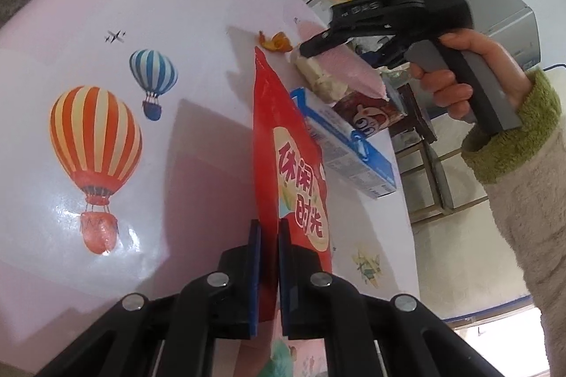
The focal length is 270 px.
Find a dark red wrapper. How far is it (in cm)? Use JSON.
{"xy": [371, 112], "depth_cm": 31.7}
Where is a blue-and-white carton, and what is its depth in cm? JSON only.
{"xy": [351, 152], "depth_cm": 28.9}
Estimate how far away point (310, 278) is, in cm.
8.1
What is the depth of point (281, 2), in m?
0.439
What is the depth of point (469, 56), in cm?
18.7
